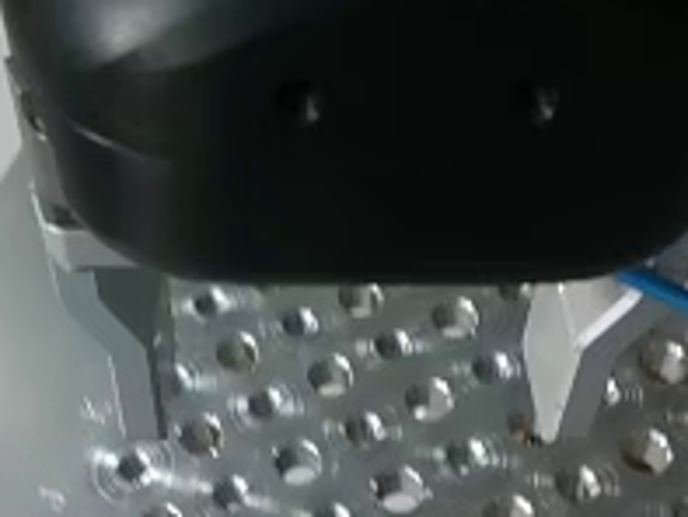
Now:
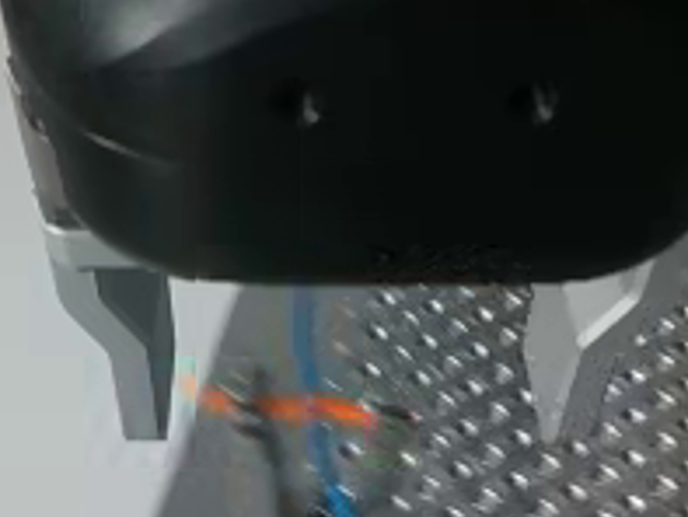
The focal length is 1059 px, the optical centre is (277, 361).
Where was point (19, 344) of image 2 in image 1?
out of view
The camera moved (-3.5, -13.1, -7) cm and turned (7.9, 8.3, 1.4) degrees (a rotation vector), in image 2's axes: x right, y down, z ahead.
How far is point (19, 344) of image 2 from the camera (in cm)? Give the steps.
In image 1: out of view, so can't triangulate
Estimated depth ≈ 45.1 cm
